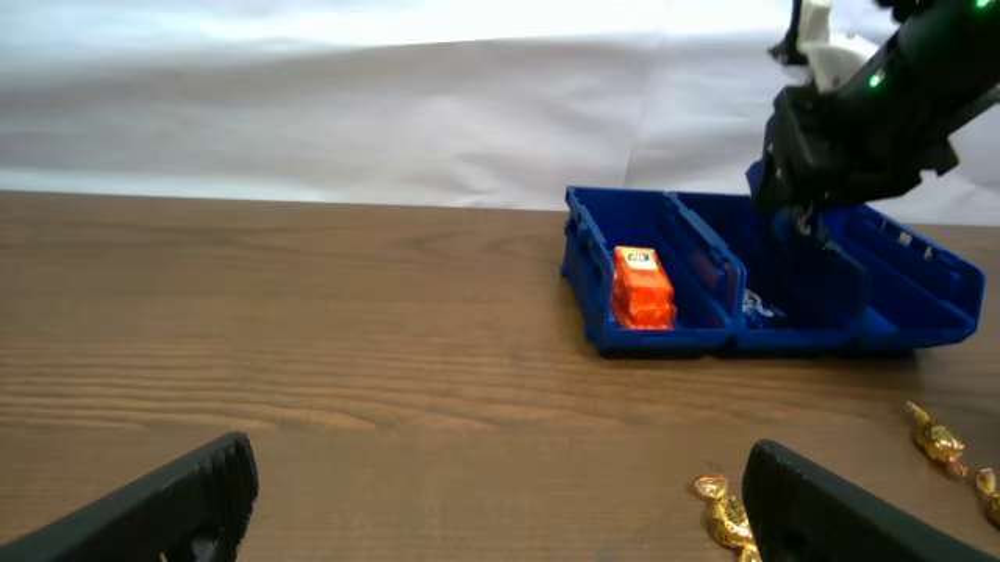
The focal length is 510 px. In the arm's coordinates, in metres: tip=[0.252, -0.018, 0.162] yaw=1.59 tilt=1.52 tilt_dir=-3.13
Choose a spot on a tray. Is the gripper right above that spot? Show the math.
Tray: pixel (657, 337)
Going straight down, the gripper lands: below the picture
Offset right in the picture ≈ 0.120 m
Offset up in the picture ≈ 0.245 m
Picture right, in the arm's axes = (cos(yaw), sin(yaw)) = (cos(1.59), sin(1.59)) = (-0.019, 1.000)
Picture up, in the arm's axes = (-sin(yaw), cos(yaw)) = (-1.000, -0.019)
Move = offset right · picture right + offset up · picture up = 0.120 · (-0.019, 1.000) + 0.245 · (-1.000, -0.019) = (-0.247, 0.115) m
Goal = tip + move = (0.252, -0.018) + (-0.247, 0.115) = (0.005, 0.097) m
Length of the move = √((-0.247)² + 0.115²) = 0.272 m
Lined up (within 0.02 m)? 0.272 ≥ 0.02, so no
